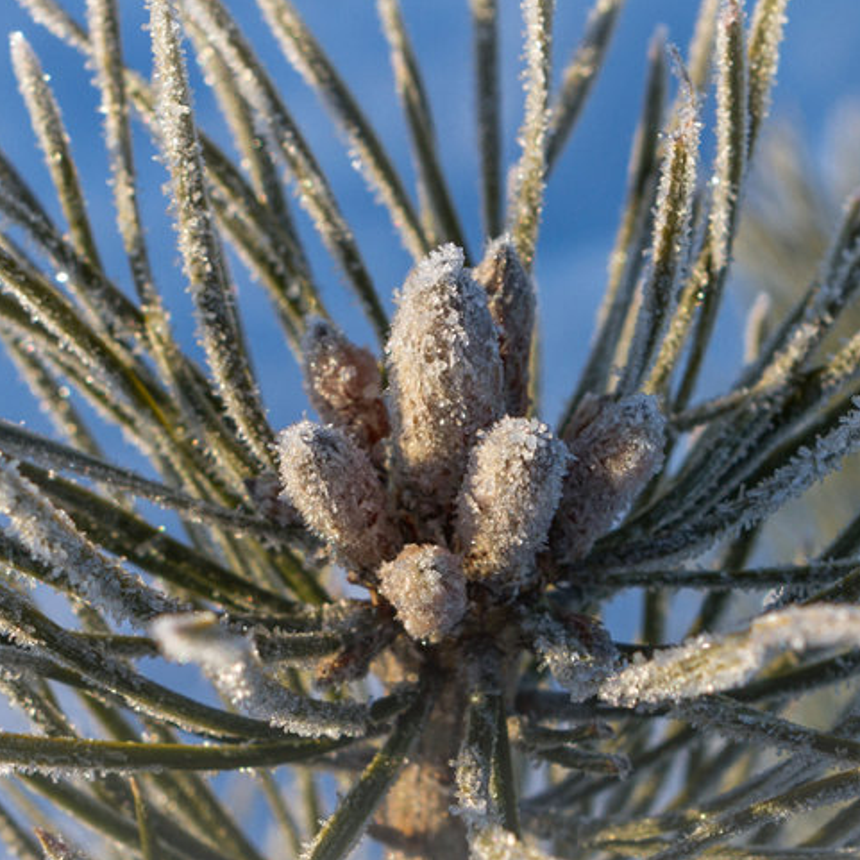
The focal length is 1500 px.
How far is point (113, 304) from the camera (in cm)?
8.1
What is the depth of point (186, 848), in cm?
8.9
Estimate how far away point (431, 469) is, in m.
0.08
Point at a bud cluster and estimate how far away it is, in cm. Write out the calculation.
Position in the image: (456, 447)
Endpoints: (397, 294), (508, 598)
Span in the image = √((508 - 397)² + (598 - 294)²) = 324 px
Physical span ≈ 1.6 cm
Distance = focal length · physical span / span in the image = 1500 · 1.6 / 324 = 7.4 cm
